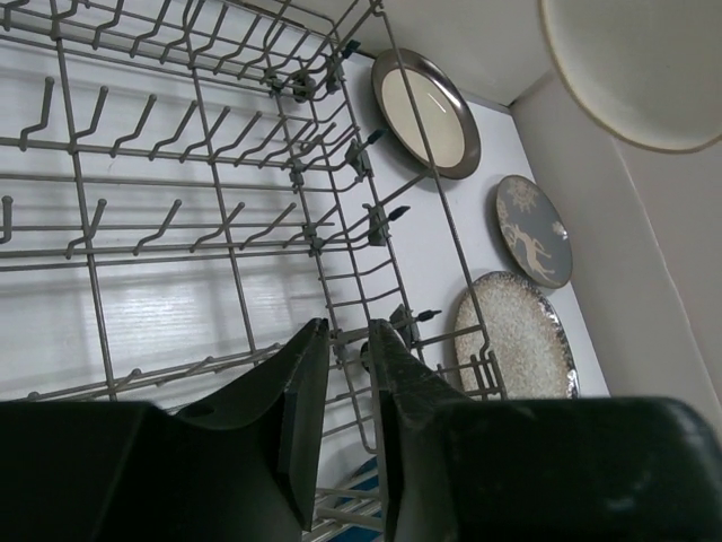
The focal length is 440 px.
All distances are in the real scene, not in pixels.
Query: For the log: distance between point (196,194) and point (432,192)?
Result: approximately 35 cm
Query: Can you tell how far point (694,209) is from the camera?
Result: approximately 72 cm
Query: I want to know how far point (7,421) is from the camera.
Result: approximately 3 cm
Query: Say the depth of point (432,192).
Result: approximately 65 cm
Query: i need the depth for point (542,456)
Result: approximately 3 cm
Query: Let me check the distance from point (159,305) to point (542,456).
Result: approximately 38 cm
Query: does point (350,390) sit further than 100 cm away from the lens
Result: no
Query: Depth reading at point (196,194)?
Result: approximately 42 cm
